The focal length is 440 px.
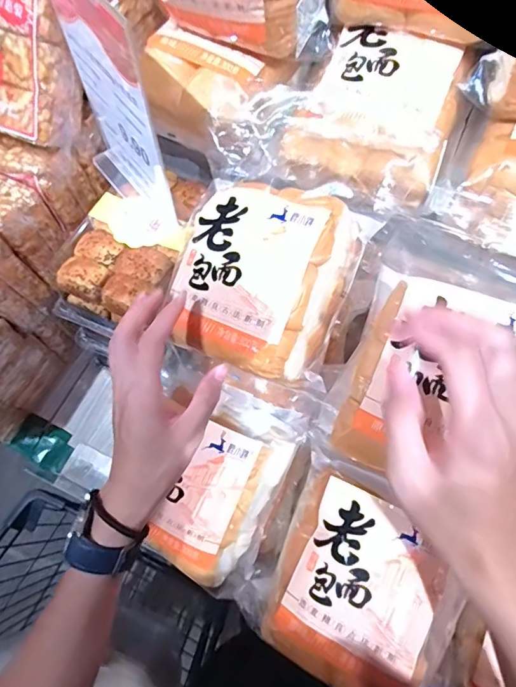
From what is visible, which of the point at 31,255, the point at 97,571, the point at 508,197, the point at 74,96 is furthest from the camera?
the point at 31,255

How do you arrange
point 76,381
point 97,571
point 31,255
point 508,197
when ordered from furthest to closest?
point 76,381 > point 31,255 > point 508,197 > point 97,571

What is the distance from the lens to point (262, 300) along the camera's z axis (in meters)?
0.368

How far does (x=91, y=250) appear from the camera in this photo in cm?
48.3

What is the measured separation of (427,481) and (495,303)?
0.567ft

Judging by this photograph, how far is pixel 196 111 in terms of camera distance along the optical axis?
433 mm

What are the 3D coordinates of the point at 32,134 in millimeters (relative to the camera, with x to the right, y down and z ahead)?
(-229, -213, 448)

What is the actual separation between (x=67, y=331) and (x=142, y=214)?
23.7 centimetres

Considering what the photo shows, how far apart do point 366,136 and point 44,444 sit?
1.870 feet

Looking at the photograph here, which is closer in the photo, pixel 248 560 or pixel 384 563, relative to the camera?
pixel 384 563

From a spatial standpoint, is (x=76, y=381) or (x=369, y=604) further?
(x=76, y=381)

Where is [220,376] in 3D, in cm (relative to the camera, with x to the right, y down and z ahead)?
(-3.0, 2.7, 35.9)

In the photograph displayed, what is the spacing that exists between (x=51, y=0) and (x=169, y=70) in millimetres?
111

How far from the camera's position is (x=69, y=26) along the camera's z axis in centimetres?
39.6

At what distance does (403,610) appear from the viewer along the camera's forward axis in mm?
361

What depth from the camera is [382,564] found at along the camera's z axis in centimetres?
37.0

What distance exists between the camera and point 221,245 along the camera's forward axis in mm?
383

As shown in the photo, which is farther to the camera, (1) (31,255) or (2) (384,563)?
(1) (31,255)

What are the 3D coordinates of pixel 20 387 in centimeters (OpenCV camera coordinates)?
(-32.2, 6.0, 59.7)

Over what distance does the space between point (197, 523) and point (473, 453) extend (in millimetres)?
284

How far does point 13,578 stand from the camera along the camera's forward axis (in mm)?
701

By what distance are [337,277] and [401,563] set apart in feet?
0.828

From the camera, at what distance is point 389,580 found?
36.6 cm
